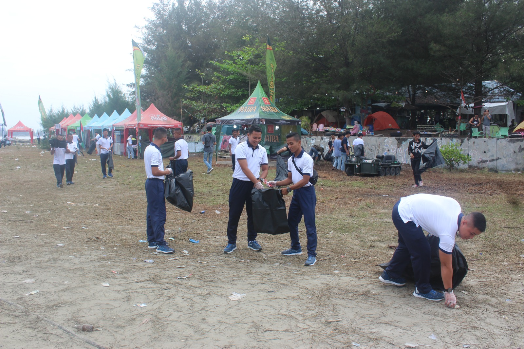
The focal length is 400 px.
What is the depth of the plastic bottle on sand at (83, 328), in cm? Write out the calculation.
Opposite edges: (74, 326), (94, 328)
Real size ≈ 16.8 cm
Size in the image = √((94 − 74)² + (328 − 326)²) = 20 px
Distance from the camera = focal length × real size / size in the image = 400 × 16.8 / 20 = 336.0 cm
